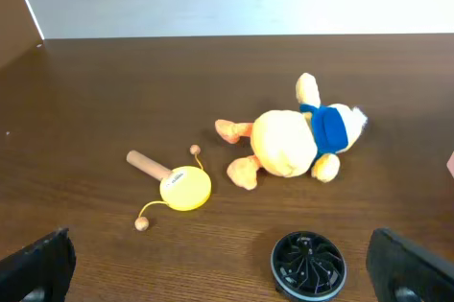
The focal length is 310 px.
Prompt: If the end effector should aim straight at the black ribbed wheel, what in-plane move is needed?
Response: Right by 0.061 m, then down by 0.104 m

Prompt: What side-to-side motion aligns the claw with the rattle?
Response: Left by 0.036 m

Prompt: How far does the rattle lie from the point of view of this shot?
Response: 0.309 m

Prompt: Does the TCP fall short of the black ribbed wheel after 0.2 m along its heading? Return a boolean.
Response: False

